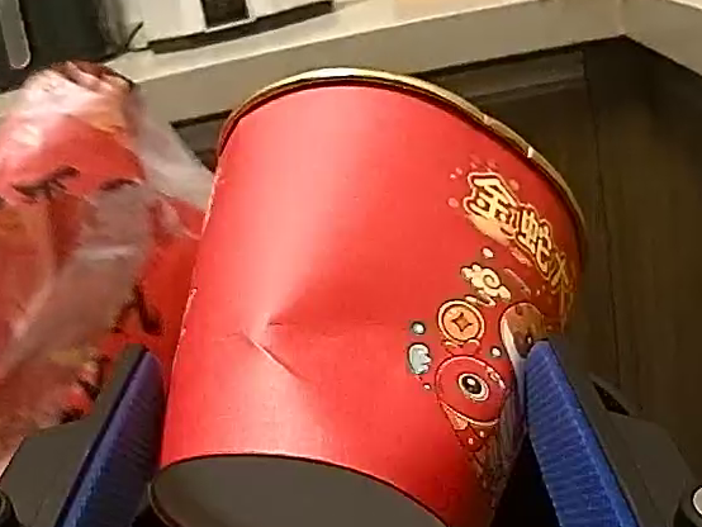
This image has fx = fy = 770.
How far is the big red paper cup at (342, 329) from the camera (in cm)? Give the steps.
Real span: about 5.4 cm
Opposite edges: (191, 297), (515, 367)
Span in pixels = sqrt((515 - 191)^2 + (367 - 297)^2) = 331 px
Depth = focal length * real span / span in pixels = 770 * 5.4 / 331 = 12.6 cm
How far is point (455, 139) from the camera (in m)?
0.140
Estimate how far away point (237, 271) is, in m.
0.122
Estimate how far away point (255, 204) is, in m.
0.133
